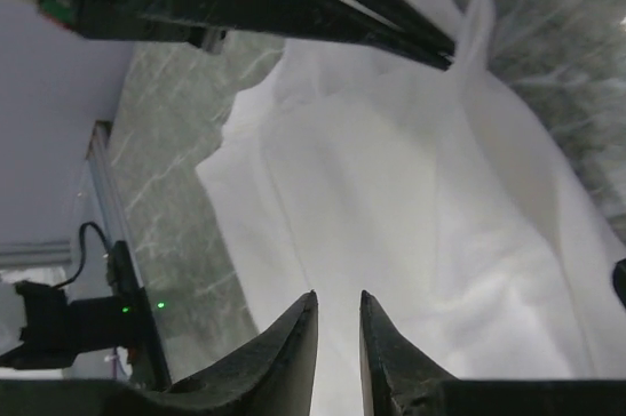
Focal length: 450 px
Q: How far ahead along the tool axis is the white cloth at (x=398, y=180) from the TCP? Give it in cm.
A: 9.5
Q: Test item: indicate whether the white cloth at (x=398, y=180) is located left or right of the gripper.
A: right
